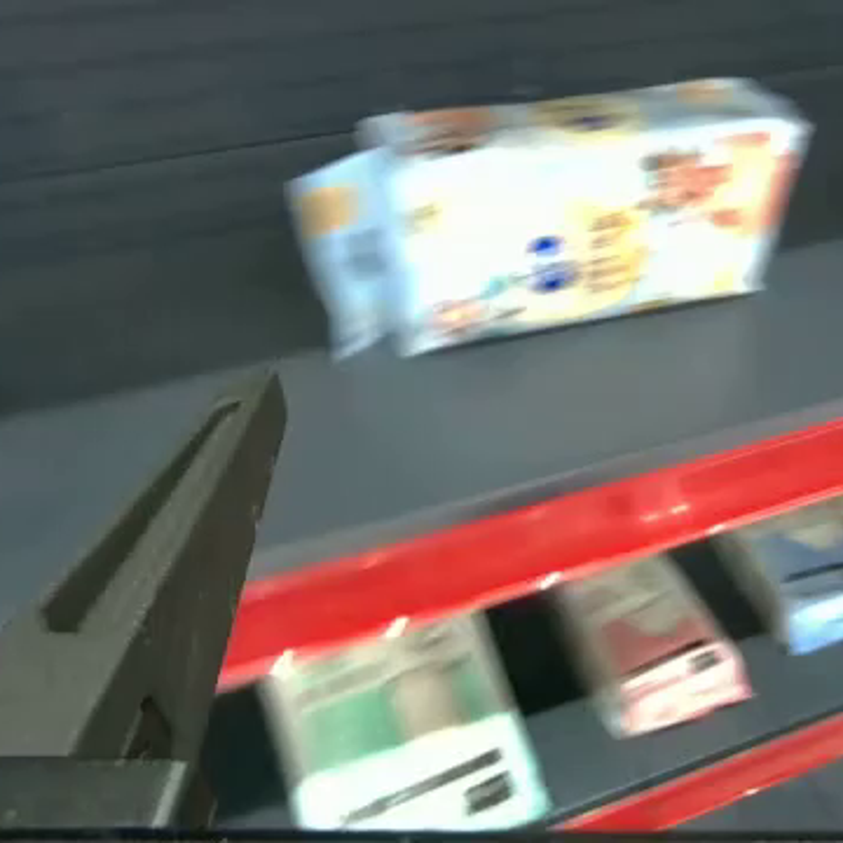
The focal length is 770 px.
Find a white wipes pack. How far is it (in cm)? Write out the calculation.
Position in the image: (563, 211)
Endpoints: (538, 102), (579, 323)
Apparent size = sqrt((579 - 538)^2 + (323 - 102)^2) = 225 px
Real size: about 11.5 cm
Depth = focal length * real size / apparent size = 770 * 11.5 / 225 = 39.4 cm
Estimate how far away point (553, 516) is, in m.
0.346
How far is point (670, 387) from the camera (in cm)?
38.5
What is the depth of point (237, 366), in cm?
41.6
